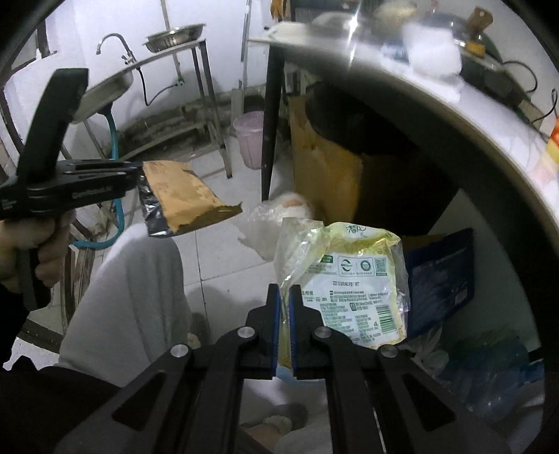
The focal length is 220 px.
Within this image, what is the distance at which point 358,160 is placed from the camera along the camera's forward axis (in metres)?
0.410

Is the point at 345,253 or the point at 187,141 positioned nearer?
the point at 345,253

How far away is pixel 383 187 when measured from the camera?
1.608 ft

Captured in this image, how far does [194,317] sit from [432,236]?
2.627ft

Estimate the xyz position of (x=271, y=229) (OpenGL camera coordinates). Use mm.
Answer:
(-36, 11, -703)

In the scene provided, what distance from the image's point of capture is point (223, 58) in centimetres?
101.0

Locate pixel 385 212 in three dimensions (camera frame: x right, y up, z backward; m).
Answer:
(0.304, 0.063, -0.586)

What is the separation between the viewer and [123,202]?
42.52 inches

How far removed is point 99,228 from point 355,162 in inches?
52.74

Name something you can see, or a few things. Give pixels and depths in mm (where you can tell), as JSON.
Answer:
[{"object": "steel bowl", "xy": [174, 36]}, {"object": "metal sink stand", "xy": [205, 70], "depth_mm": 625}]

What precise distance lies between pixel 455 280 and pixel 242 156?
1.138m

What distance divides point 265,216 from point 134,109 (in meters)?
1.351

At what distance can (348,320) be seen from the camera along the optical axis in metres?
0.125

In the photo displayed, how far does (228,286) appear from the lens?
778mm

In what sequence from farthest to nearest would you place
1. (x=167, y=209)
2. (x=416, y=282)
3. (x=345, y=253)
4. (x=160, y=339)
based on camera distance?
(x=416, y=282), (x=160, y=339), (x=345, y=253), (x=167, y=209)

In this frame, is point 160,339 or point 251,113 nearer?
point 160,339

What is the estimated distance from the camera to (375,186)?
0.481m

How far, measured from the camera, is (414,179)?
48.8 centimetres
